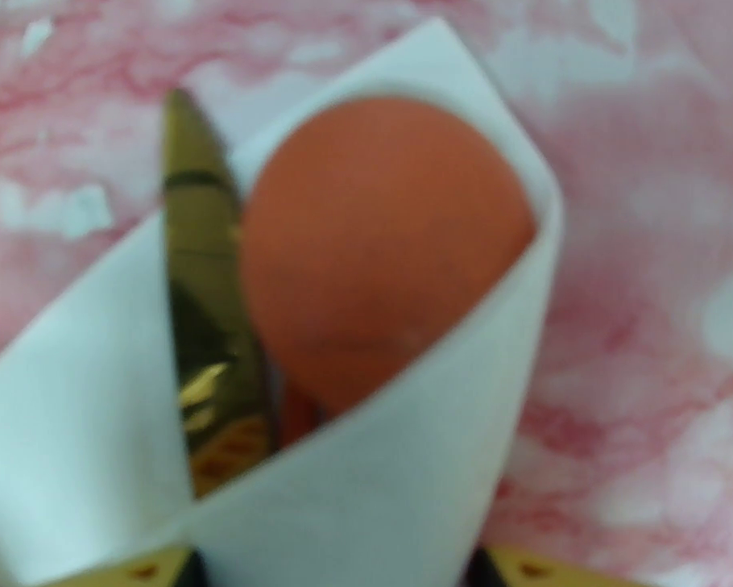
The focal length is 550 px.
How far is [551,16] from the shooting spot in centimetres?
7.7

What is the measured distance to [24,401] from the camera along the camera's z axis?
86 millimetres

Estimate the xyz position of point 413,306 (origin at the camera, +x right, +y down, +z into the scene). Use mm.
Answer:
(6, 2, 72)

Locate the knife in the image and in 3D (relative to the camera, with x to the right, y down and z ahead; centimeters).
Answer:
(202, 272), at (-2.4, -0.3, 7.8)

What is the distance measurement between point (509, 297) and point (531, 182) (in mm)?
21

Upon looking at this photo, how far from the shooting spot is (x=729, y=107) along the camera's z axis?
7.8cm

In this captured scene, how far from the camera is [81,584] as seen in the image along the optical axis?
0.214 ft

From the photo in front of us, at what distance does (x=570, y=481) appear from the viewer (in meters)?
0.089

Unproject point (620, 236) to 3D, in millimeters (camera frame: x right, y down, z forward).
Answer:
(43, -10, 82)

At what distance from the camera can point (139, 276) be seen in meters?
0.082

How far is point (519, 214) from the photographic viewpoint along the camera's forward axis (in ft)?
0.234

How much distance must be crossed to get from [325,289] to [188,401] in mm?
30

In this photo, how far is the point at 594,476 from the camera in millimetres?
88

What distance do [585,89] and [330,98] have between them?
0.137ft

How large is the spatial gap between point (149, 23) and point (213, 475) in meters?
0.077
